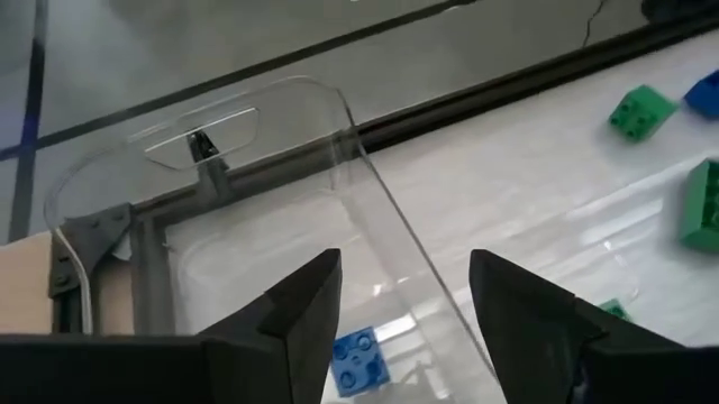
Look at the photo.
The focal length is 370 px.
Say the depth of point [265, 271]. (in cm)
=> 28.1 centimetres
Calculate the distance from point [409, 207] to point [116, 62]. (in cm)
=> 230.1 centimetres
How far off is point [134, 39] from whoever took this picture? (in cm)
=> 204.6 centimetres
